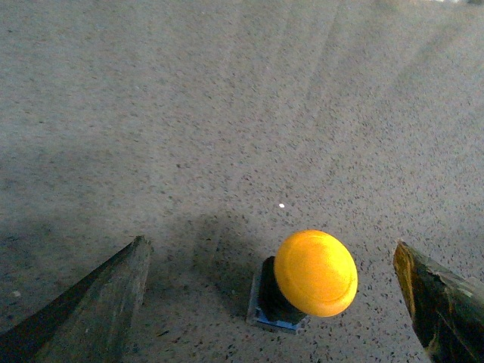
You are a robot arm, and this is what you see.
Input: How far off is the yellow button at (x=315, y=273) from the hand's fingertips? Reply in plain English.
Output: The yellow button at (x=315, y=273) sits 1.5 in from the gripper's fingertips.
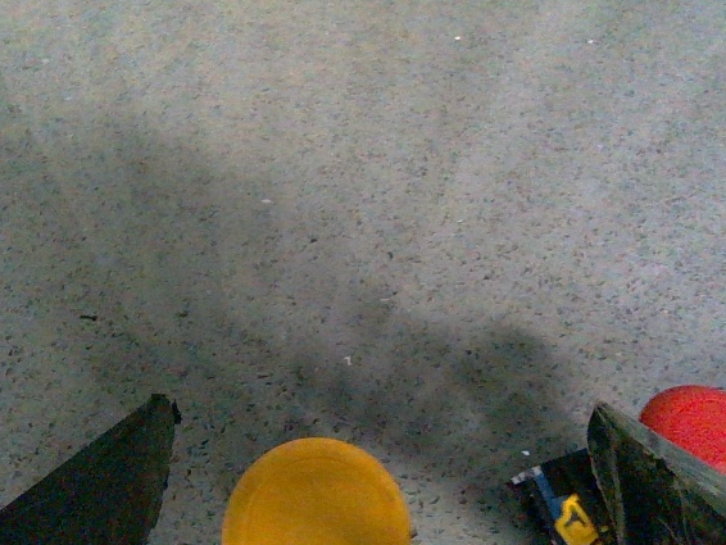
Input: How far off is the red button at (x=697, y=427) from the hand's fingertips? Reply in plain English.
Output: The red button at (x=697, y=427) sits 3.0 in from the gripper's fingertips.
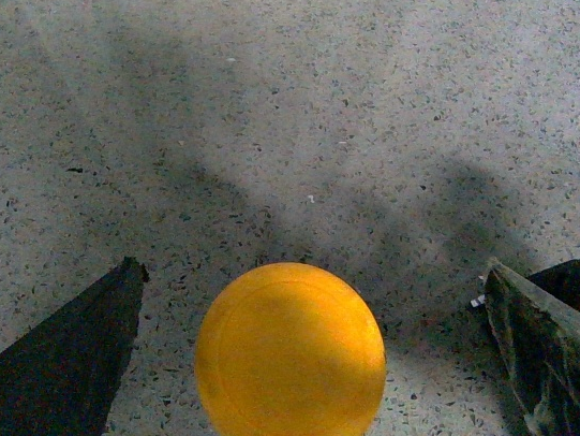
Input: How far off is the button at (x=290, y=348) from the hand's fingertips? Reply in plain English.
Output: The button at (x=290, y=348) sits 1.0 in from the gripper's fingertips.
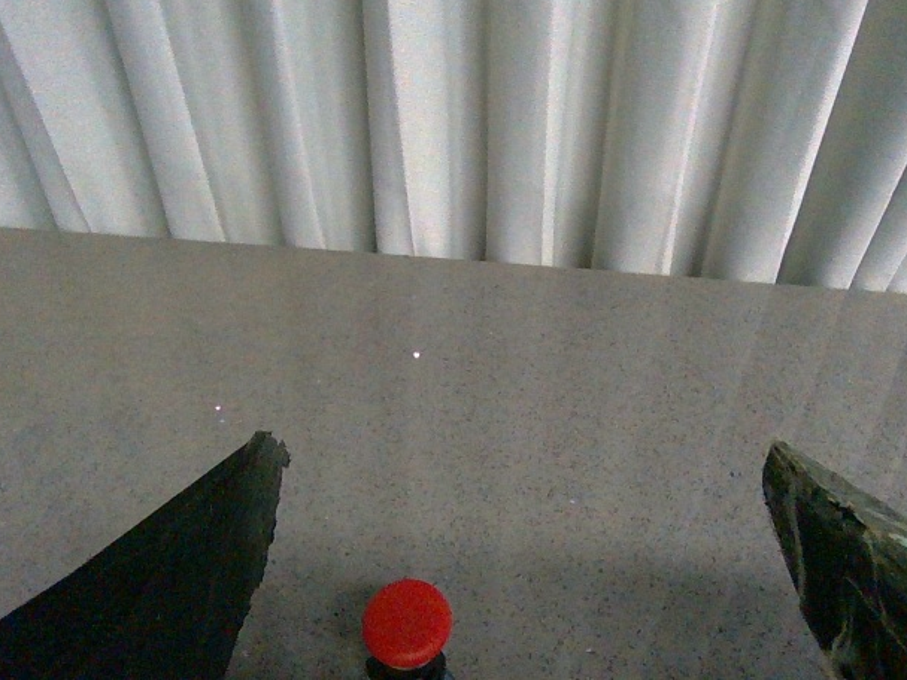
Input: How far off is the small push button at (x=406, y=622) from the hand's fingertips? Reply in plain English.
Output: The small push button at (x=406, y=622) sits 7.1 in from the gripper's fingertips.
